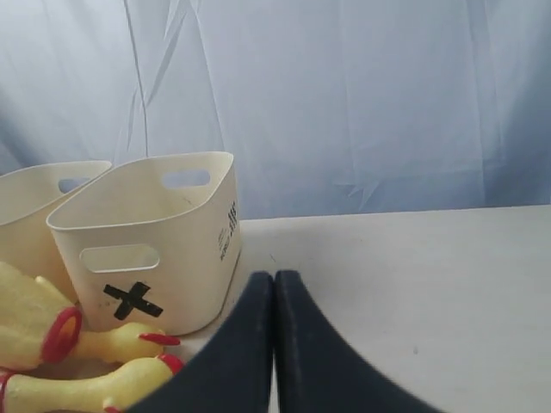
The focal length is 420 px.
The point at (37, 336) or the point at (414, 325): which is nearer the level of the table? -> point at (414, 325)
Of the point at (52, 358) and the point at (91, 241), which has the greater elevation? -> point at (91, 241)
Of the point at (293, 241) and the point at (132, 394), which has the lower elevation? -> point at (293, 241)
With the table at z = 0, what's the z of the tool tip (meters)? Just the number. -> 0.230
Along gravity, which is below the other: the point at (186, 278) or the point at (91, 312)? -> point at (91, 312)
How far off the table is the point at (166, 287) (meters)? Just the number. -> 0.066
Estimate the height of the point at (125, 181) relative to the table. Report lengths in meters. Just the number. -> 0.122
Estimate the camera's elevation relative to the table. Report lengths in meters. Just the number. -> 0.302
